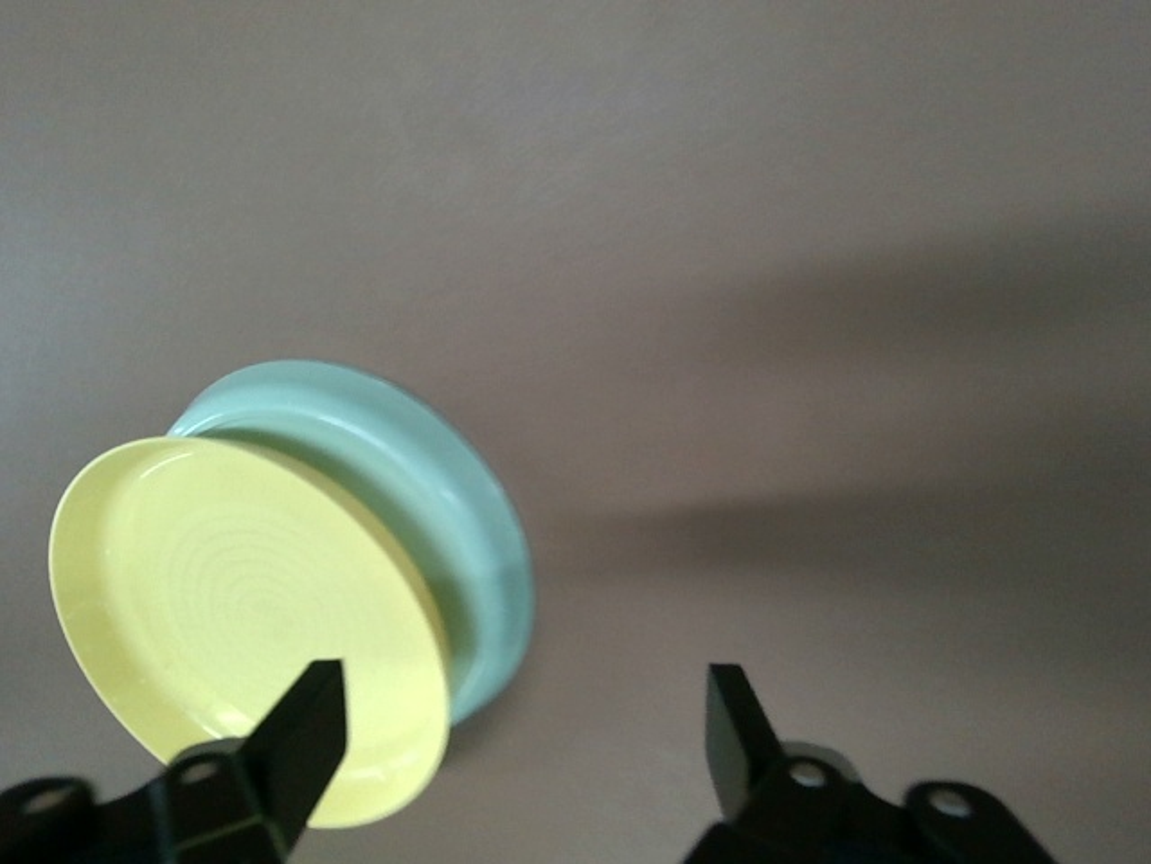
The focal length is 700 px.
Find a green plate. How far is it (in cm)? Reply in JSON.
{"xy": [439, 495], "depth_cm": 25.8}
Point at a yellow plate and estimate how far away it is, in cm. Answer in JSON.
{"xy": [234, 611], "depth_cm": 29.9}
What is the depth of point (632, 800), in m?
0.304
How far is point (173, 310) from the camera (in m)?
0.285
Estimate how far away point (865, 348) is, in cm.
22.0
